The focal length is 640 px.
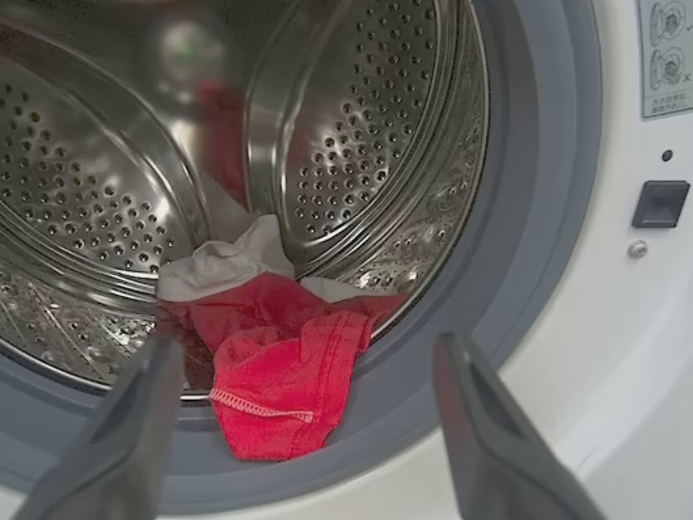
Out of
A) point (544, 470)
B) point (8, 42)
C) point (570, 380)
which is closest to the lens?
point (544, 470)

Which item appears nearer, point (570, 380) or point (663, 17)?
point (663, 17)

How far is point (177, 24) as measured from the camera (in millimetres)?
547

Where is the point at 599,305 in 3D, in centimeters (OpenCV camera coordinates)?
(12.2, 2.3, 31.3)

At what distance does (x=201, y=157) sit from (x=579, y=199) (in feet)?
1.31

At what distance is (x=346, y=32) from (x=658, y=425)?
396mm

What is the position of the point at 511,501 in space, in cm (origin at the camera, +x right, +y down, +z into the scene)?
(1.9, 2.8, 7.2)

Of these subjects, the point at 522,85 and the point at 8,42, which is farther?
the point at 8,42

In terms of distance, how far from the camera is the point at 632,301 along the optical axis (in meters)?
0.32

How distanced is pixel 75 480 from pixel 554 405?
0.990ft

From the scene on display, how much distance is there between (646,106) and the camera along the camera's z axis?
0.890ft

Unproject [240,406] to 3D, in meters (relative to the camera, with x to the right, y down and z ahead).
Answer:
(-0.057, 0.081, 0.338)

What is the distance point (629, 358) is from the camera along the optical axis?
32.9cm

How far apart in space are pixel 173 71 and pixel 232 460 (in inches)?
14.69

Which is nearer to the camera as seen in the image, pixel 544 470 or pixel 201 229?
pixel 544 470

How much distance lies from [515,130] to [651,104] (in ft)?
0.18

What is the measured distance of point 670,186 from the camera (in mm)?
290

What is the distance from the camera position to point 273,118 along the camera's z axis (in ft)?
1.92

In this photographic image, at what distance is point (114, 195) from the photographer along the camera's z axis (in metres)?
0.60

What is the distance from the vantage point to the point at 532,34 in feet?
0.81

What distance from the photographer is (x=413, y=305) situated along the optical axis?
0.36 metres

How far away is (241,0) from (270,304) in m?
0.26

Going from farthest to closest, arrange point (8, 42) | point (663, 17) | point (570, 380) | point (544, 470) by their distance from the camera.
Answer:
point (8, 42) → point (570, 380) → point (663, 17) → point (544, 470)
